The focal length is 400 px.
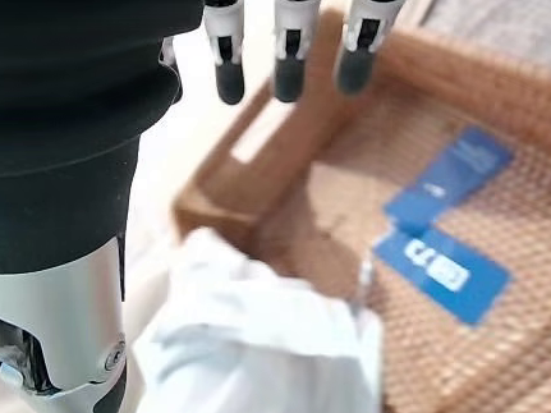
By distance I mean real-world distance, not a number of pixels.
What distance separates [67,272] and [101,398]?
0.032 m

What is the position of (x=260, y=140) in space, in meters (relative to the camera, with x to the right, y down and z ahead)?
(-0.016, -0.074, 0.445)

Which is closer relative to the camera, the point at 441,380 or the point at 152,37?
the point at 152,37

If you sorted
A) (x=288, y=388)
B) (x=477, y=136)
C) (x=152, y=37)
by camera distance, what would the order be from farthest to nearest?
(x=477, y=136) → (x=288, y=388) → (x=152, y=37)

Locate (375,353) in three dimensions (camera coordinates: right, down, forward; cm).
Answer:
(7.2, 10.7, 30.8)

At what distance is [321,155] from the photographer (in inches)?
18.75

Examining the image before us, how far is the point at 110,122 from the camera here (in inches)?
2.02

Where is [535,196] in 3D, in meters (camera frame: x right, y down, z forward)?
(0.185, -0.008, 0.311)

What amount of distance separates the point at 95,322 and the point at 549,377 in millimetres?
281

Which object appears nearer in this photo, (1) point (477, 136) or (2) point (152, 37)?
(2) point (152, 37)

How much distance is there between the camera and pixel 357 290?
364mm

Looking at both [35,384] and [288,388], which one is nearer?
[35,384]

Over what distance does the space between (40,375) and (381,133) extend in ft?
1.352

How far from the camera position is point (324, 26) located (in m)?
0.404

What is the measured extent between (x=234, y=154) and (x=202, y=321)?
0.727ft

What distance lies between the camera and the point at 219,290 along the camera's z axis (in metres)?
0.288

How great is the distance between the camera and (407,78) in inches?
16.74

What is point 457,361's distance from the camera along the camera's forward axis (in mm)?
293

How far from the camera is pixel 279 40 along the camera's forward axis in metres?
0.153

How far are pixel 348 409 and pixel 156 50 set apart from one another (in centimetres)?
27.3

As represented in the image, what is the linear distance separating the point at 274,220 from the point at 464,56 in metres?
0.253

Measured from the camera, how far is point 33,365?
2.50 inches

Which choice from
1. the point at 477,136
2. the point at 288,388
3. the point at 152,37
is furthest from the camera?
the point at 477,136
